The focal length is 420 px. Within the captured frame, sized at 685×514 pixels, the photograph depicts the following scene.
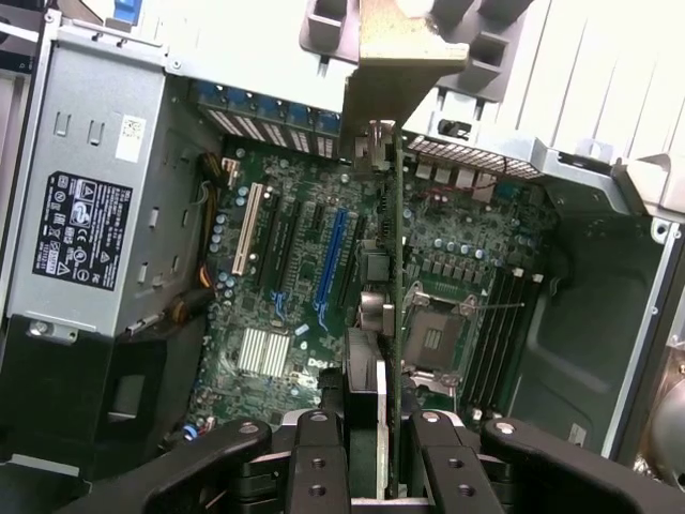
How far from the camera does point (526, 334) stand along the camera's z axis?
41.7 cm

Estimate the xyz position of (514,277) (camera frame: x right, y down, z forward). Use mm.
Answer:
(168, 15, 407)

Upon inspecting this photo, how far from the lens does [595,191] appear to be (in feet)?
0.923

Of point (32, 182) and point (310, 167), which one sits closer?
point (32, 182)

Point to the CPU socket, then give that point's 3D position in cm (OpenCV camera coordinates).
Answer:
(428, 337), at (8.5, 7.4, 41.2)

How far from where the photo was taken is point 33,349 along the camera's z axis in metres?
0.258

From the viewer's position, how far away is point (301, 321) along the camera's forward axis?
16.02 inches

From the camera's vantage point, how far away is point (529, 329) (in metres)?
0.416

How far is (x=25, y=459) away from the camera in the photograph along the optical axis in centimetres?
27.0

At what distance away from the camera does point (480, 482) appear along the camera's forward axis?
81 millimetres

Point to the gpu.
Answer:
(393,268)

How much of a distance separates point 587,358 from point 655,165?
0.148 m

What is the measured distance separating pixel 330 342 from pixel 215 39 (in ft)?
1.025

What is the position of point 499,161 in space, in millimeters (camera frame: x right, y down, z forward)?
(113, -72, 299)

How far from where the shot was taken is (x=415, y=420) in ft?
0.360

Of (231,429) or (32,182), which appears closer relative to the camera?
(231,429)

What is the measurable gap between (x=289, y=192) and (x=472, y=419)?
28.2cm

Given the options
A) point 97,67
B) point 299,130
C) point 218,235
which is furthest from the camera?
point 218,235

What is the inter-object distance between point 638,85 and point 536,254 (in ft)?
0.664
